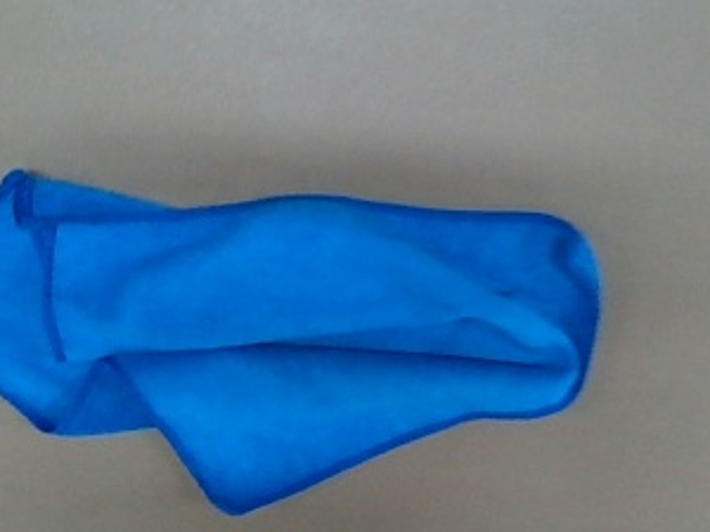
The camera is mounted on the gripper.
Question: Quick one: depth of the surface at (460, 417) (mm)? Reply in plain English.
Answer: Relative to the camera, the surface at (460, 417) sits at a depth of 473 millimetres.

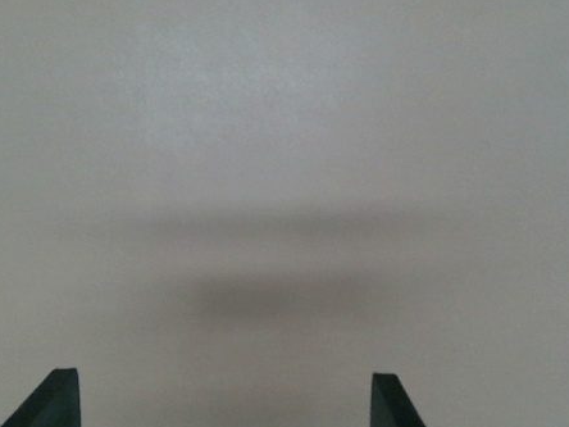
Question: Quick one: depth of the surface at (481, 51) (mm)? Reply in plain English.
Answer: Relative to the camera, the surface at (481, 51) sits at a depth of 537 millimetres.

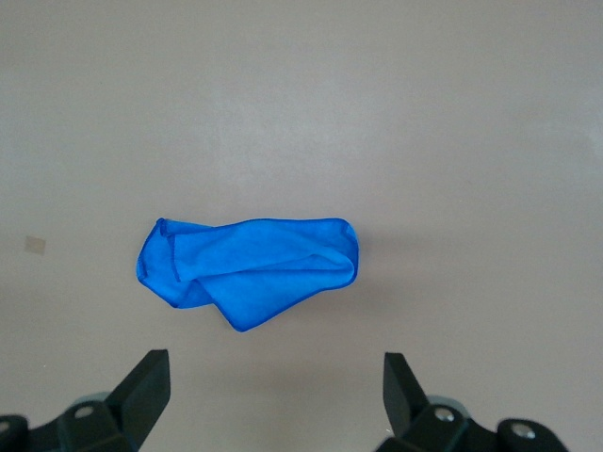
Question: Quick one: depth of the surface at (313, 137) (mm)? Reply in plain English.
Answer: Relative to the camera, the surface at (313, 137) sits at a depth of 532 millimetres.

